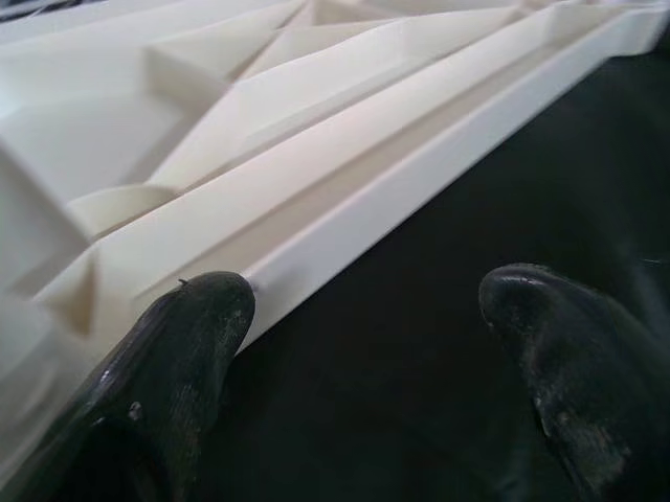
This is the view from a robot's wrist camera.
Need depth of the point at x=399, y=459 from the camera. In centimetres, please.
That's 12.2 cm.
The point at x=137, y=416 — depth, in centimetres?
The camera is 5.9 cm from the point at x=137, y=416.
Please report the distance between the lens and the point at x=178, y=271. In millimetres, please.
Roughly 138 mm.
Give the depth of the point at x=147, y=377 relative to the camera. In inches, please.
Roughly 2.4 in.
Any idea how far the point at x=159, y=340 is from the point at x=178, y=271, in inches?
3.0 in
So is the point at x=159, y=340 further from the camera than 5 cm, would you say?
Yep.
